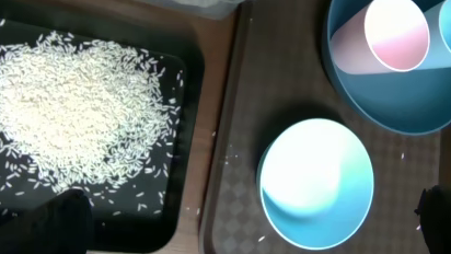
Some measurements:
Is the gripper's left side, from the camera's view, the side facing the pale pink cup? Format: JSON -> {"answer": "no"}
Would a person facing the camera need to reach to their left to get the pale pink cup? Format: JSON -> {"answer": "yes"}
